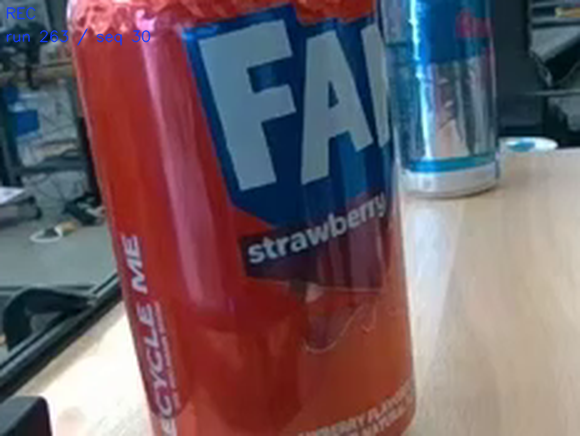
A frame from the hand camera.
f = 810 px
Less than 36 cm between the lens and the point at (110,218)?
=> yes
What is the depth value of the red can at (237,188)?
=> 15.6 cm
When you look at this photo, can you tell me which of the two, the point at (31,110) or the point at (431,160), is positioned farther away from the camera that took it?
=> the point at (31,110)
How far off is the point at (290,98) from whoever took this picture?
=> 15.4 cm
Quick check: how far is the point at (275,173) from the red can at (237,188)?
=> 0.8 cm
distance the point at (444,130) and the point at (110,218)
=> 26.5 cm
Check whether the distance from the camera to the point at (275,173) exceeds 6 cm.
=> yes
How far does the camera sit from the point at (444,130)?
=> 40.8 cm
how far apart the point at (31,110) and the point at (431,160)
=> 544.4 cm
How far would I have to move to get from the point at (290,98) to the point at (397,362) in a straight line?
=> 6.9 cm
